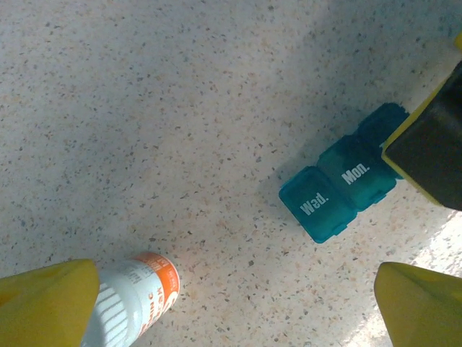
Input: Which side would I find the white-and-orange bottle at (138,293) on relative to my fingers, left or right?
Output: Left.
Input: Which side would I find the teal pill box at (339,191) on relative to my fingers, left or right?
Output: Right.
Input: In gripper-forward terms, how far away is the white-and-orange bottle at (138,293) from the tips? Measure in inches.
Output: 1.4 inches.
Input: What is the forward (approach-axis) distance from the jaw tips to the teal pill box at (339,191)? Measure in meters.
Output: 0.073 meters.
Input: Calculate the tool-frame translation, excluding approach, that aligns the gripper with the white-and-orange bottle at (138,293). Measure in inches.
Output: Left 2.0 inches, then down 2.0 inches.
